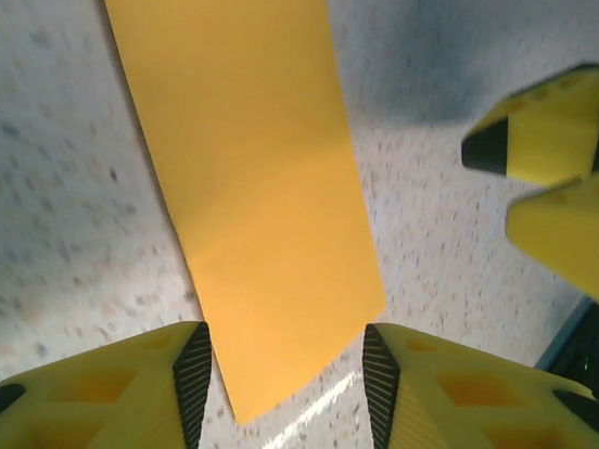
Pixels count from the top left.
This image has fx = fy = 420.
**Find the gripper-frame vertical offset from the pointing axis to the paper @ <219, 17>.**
5.9 cm up

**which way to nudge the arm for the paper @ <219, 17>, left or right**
Left

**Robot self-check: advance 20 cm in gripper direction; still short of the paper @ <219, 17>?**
No

